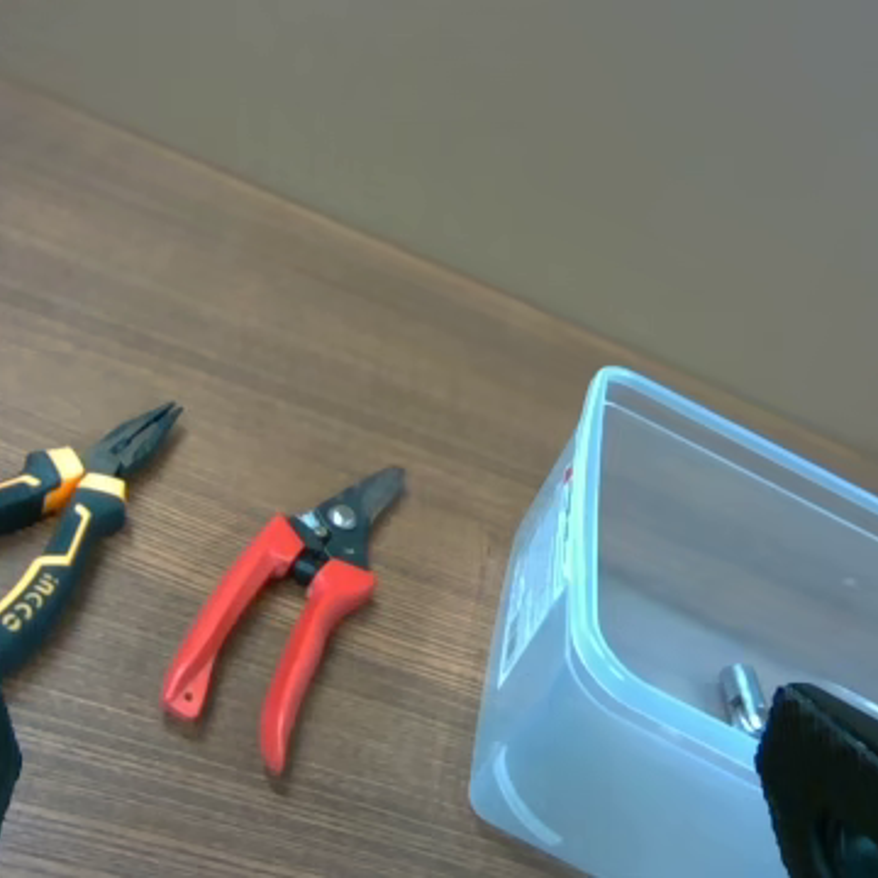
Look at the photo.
Operator: What lateral offset separates the container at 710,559 from the gripper's fingertips, in cm? Spell it out.
Robot: right fifteen centimetres
Operator: What lateral offset separates the pliers at 64,484 from the gripper's fingertips, in cm? Spell it out.
Robot: left twelve centimetres
Operator: Along the tool's pointing axis, how far past the tip is the container, in cm? Spell it out.
Robot: twenty-three centimetres
